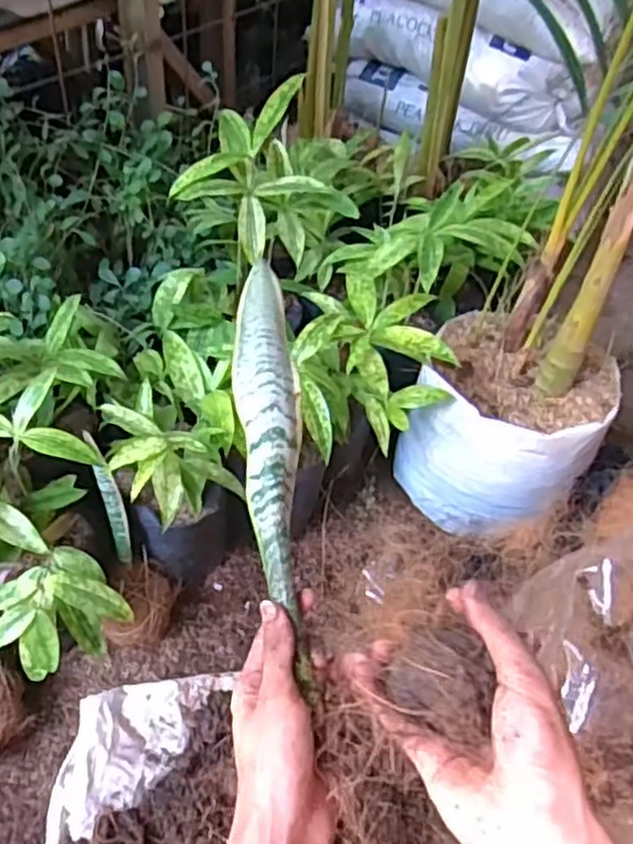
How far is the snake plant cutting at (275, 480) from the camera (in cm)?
50.4
